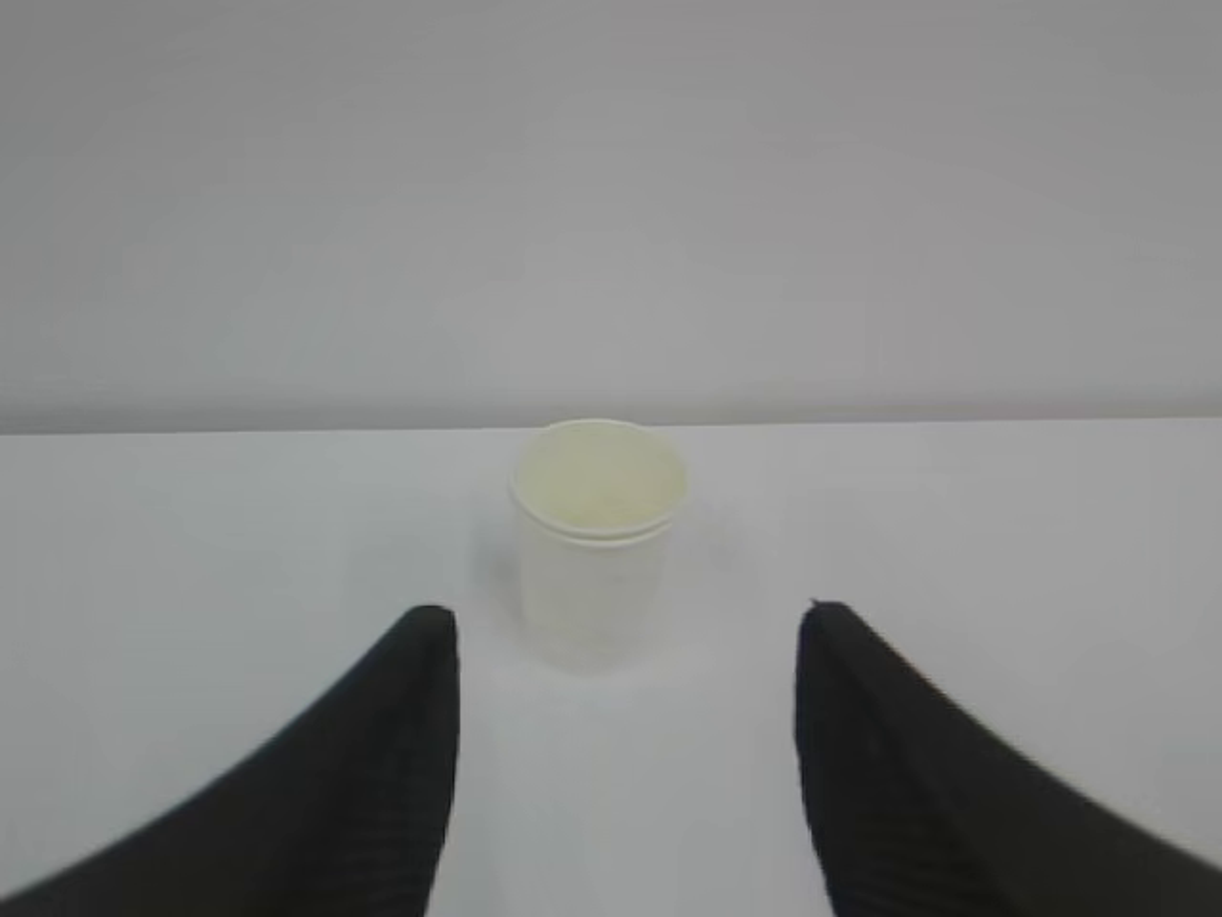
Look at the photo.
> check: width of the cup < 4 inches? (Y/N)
Y
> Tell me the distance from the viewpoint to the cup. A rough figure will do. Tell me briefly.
That's 15 inches.
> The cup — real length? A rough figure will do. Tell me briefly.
around 4 inches
